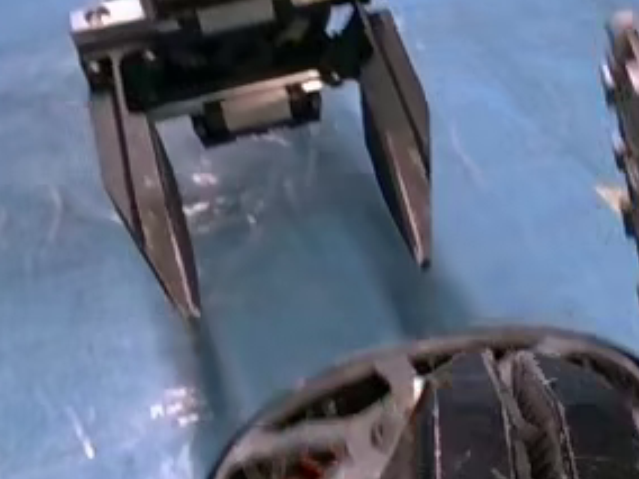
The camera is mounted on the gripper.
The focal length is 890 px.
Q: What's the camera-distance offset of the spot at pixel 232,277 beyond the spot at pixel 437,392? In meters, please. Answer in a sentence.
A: The gap is 0.193m.
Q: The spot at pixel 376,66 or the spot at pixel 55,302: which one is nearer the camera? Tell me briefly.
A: The spot at pixel 376,66, I think.
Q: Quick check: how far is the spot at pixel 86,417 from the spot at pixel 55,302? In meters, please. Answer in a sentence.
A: I'd say 0.050m.
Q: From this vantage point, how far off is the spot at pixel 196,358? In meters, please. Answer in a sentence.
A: It's about 0.251m away.
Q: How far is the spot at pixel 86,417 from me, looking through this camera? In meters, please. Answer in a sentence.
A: I'd estimate 0.236m.
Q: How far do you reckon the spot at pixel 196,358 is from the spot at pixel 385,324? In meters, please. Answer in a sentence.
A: My estimate is 0.054m.
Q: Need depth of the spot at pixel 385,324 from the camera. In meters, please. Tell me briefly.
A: 0.252m.
